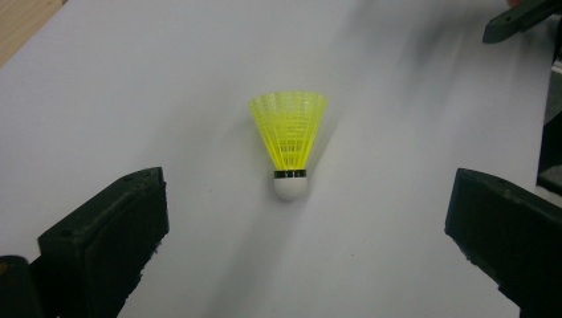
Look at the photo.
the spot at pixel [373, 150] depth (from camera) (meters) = 0.27
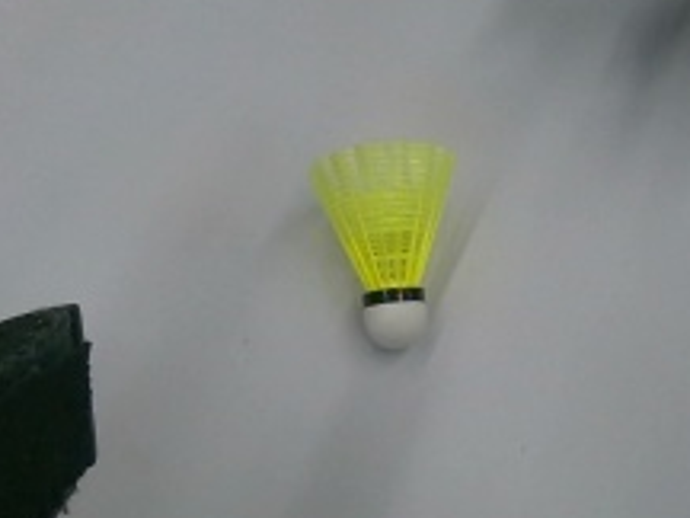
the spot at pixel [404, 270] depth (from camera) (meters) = 0.29
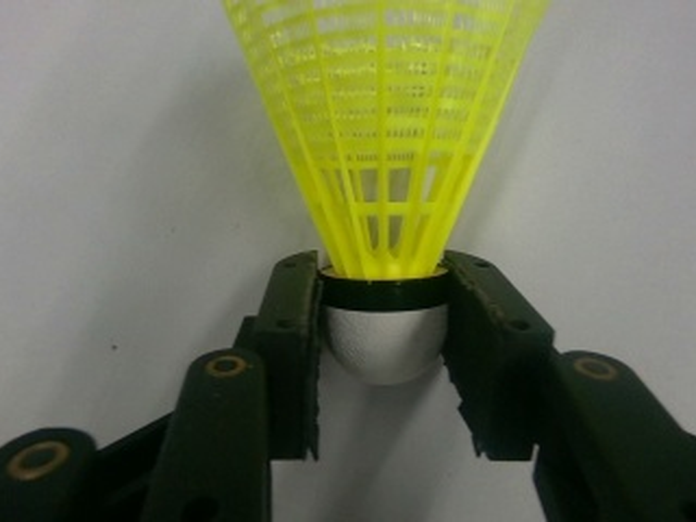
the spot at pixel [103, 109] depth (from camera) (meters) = 0.13
